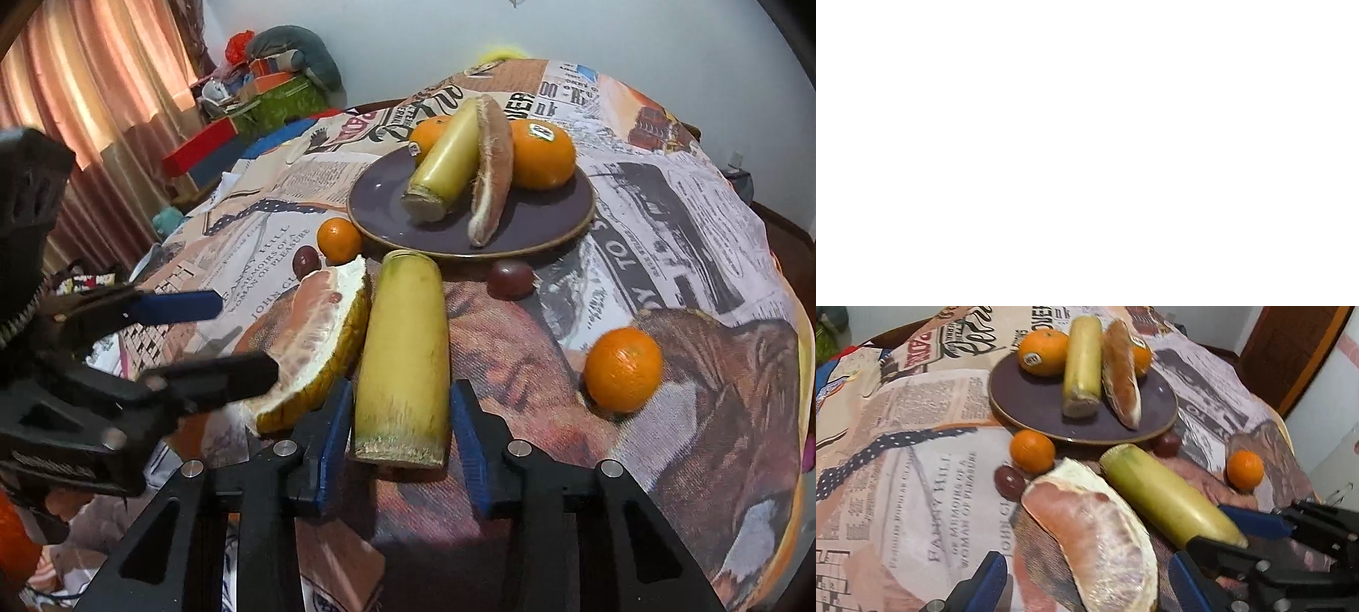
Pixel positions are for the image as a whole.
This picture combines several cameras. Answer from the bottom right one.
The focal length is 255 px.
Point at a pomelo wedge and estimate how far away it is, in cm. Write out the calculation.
Pixel: (1092, 544)
Edges: (1067, 563), (1140, 522)
Span in pixels = sqrt((1140 - 1067)**2 + (563 - 522)**2) = 84 px
True span ~ 4.9 cm
Depth = focal length * true span / span in pixels = 255 * 4.9 / 84 = 14.9 cm
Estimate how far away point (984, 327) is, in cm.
38.0
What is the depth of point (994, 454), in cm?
18.7
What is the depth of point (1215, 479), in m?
0.210
